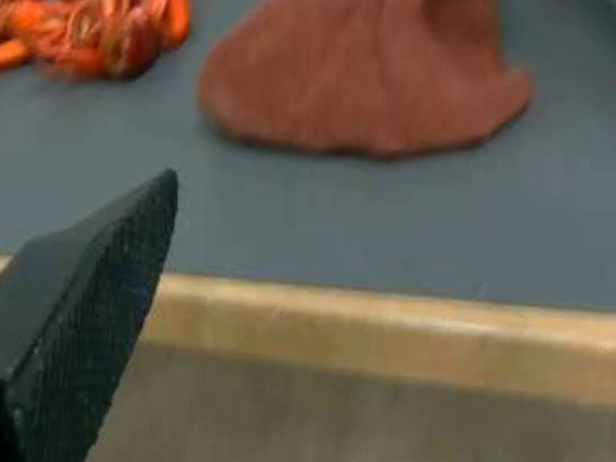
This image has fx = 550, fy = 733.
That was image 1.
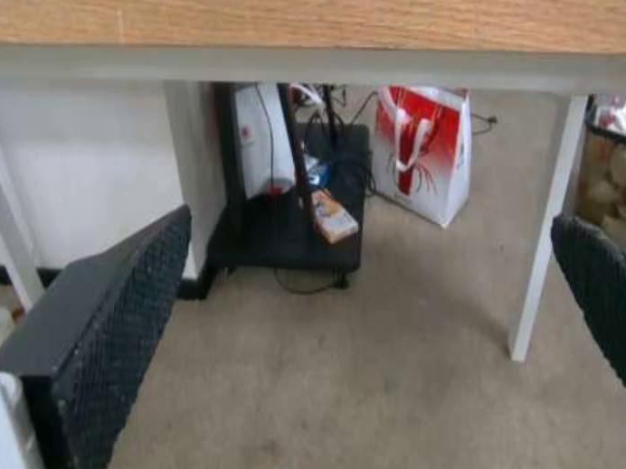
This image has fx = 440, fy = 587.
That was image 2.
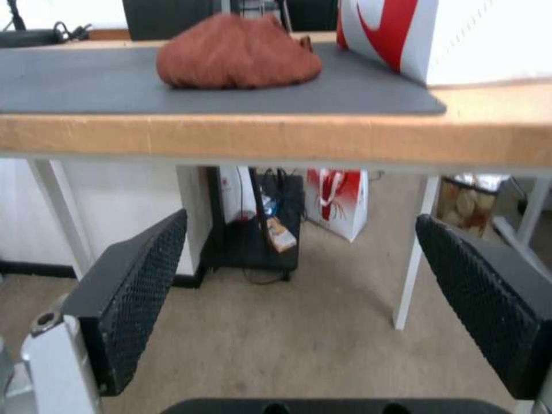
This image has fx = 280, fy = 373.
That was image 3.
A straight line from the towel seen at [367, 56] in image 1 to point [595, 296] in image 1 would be 0.126 meters long.
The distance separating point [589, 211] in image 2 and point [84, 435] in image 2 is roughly 1.449 meters.
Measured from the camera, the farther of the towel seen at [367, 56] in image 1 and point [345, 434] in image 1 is point [345, 434] in image 1.
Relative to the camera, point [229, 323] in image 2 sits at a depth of 1.142 meters.
